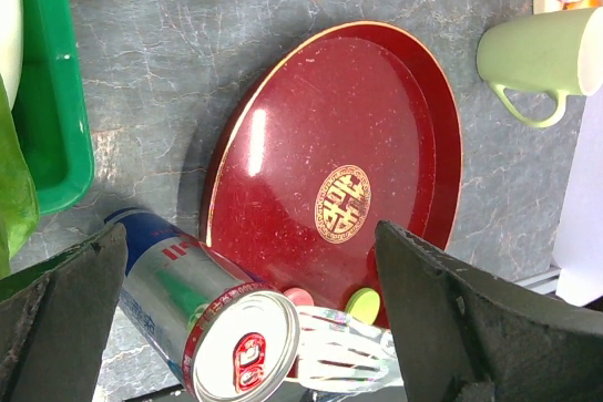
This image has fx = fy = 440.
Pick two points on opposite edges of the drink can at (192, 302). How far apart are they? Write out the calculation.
True size ≈ 4.7 cm
Endpoints: (159, 353), (223, 257)
Size in pixels = √((223 − 159)² + (353 − 257)²) = 115 px
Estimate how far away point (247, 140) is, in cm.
30.8
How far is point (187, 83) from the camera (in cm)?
27.7
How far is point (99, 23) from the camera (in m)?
0.239
